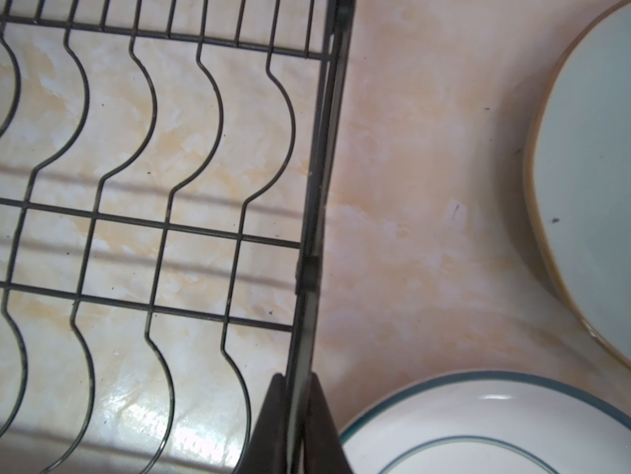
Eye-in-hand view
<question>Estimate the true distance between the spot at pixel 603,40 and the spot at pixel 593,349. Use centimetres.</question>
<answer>15.2</answer>
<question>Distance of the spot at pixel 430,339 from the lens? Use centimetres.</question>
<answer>14.9</answer>
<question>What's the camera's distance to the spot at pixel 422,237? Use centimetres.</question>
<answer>15.4</answer>
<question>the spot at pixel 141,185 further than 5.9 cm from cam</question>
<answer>yep</answer>
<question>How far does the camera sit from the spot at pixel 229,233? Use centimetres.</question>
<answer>14.2</answer>
